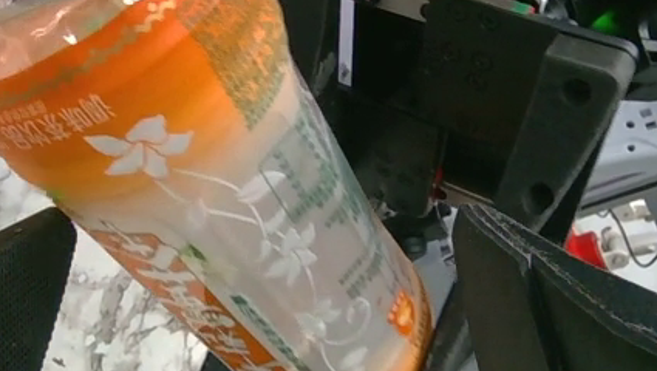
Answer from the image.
How far is point (85, 113) from where the picture was taken?
A. 19.0 centimetres B. 10.2 centimetres C. 66.2 centimetres D. 35.5 centimetres
Answer: B
Is the distance from the camera to point (464, 221) greater than the distance to point (531, 339)?
A. Yes B. No
Answer: A
Please tell me the depth of point (526, 279) as seen from the camera.
A. 11.0 centimetres B. 3.6 centimetres C. 19.2 centimetres D. 6.3 centimetres
Answer: A
Check which of point (296, 319) and point (620, 133) is farther from the camera.
A. point (620, 133) B. point (296, 319)
Answer: A
Depth of point (566, 54) from the viewer?
A. 18.0 centimetres B. 78.0 centimetres C. 162.3 centimetres D. 37.5 centimetres
Answer: A
Judging from the image, how far is point (531, 339) from point (296, 319)?
A. 6.4 centimetres B. 4.1 centimetres C. 2.6 centimetres D. 1.7 centimetres
Answer: A
